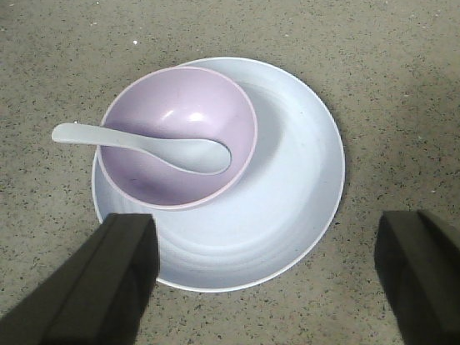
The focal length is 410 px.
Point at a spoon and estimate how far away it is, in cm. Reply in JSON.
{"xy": [201, 157], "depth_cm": 38.9}
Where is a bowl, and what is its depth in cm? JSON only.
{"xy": [177, 102], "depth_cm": 39.7}
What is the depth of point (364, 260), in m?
0.359
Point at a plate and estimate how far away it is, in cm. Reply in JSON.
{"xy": [232, 242], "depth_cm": 36.0}
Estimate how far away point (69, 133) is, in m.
0.335
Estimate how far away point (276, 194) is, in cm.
37.9
